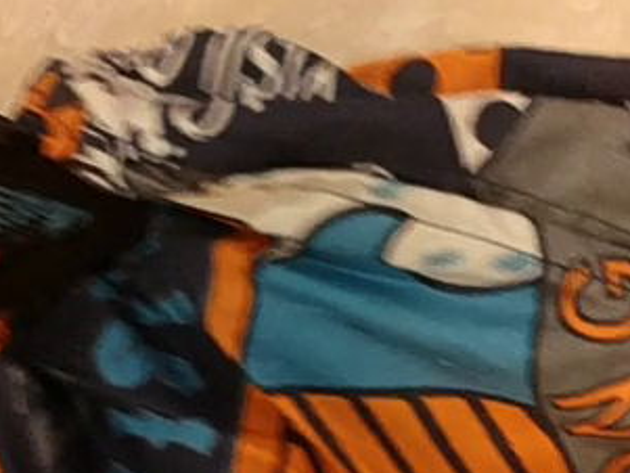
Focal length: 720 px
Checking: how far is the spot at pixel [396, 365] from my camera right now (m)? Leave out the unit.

0.151

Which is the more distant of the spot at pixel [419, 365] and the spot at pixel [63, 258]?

spot at pixel [63, 258]

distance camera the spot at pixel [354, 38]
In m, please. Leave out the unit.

0.252

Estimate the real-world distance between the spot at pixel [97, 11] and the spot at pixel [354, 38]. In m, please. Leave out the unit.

0.157

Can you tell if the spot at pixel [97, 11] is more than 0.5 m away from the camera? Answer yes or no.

no

